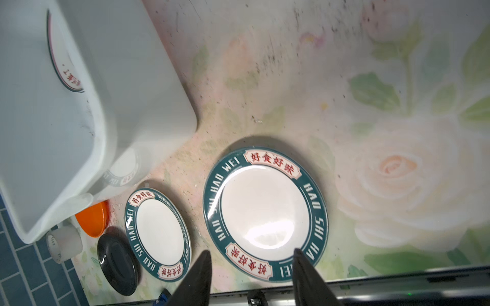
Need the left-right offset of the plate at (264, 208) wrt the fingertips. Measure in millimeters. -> right 25 mm
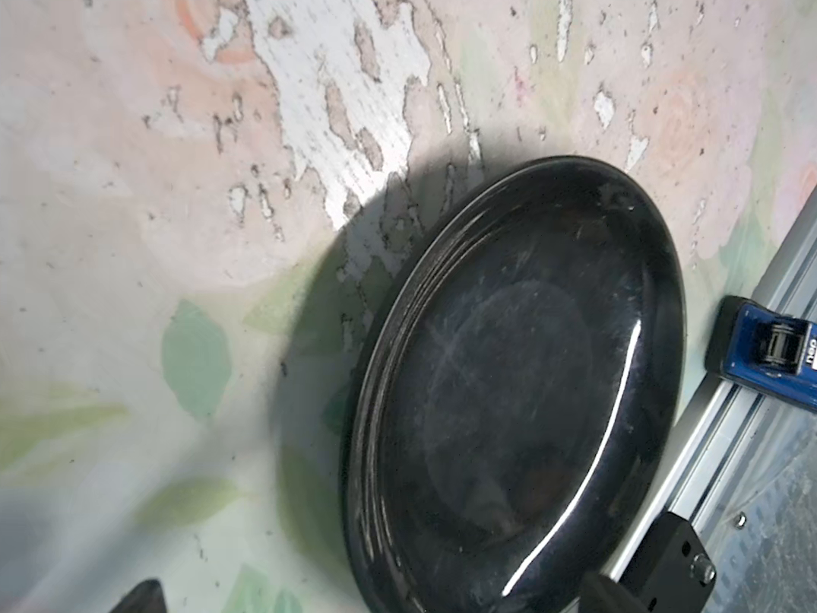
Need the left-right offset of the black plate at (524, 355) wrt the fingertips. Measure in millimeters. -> right 52 mm
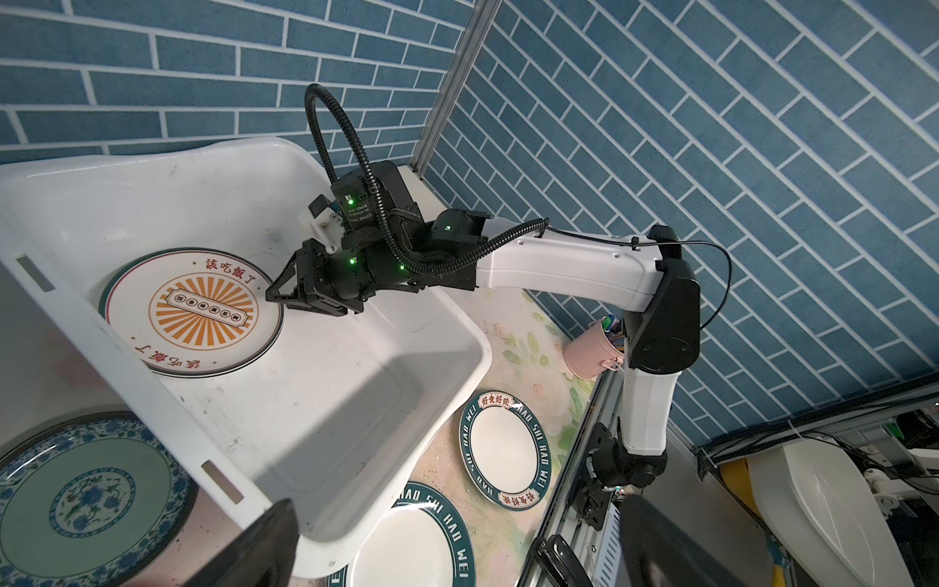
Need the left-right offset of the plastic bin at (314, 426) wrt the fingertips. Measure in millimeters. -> left 178 mm
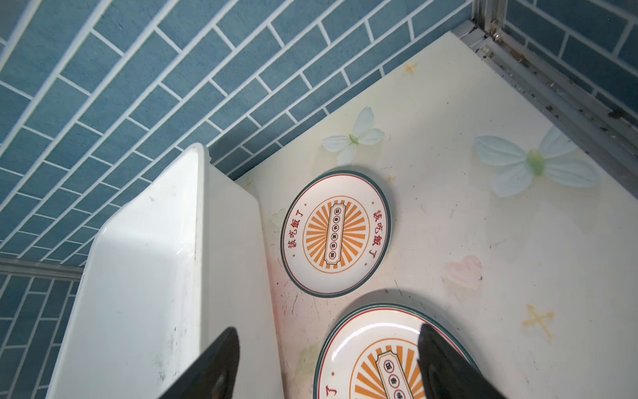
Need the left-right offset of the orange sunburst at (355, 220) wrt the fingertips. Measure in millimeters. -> right 51 mm
